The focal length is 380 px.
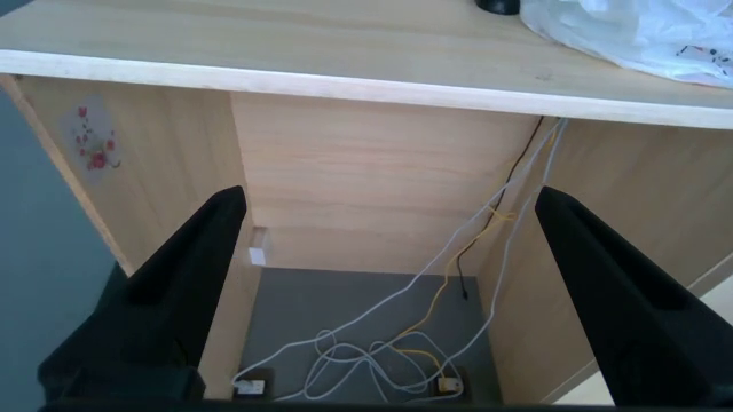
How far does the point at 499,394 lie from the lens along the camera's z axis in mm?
1076

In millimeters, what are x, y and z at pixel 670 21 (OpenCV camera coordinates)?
(240, -153, 303)

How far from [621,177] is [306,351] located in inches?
34.95

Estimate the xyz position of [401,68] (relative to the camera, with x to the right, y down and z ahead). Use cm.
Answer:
(2.8, -11.9, 31.1)

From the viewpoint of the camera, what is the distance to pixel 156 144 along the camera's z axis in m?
0.542

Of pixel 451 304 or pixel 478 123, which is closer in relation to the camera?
pixel 478 123

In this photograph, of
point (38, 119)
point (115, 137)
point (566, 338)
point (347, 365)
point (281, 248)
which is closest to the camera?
point (38, 119)

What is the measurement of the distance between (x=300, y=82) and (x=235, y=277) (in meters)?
0.778

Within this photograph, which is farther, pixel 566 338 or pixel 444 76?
pixel 566 338

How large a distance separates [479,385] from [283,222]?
725mm

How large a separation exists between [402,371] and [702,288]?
2.470ft

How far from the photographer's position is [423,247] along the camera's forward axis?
1202 millimetres

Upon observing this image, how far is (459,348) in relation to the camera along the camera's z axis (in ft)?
3.750

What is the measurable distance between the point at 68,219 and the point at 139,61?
120.4 cm

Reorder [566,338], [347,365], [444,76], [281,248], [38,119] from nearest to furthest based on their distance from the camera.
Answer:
[444,76] → [38,119] → [566,338] → [347,365] → [281,248]

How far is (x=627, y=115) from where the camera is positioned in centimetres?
30.9

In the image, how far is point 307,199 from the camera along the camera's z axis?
1.051 meters

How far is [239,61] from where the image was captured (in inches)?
11.74

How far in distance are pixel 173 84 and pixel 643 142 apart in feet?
2.269

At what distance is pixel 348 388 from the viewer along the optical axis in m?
1.053

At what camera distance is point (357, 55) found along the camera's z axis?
32.3 centimetres

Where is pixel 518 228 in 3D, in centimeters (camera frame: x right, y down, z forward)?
(40.5, 3.9, 102.6)

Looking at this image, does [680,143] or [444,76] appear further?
[680,143]
